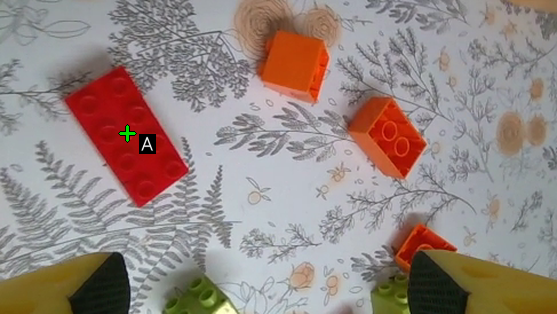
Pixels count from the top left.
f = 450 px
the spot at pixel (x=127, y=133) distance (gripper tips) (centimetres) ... 13.8
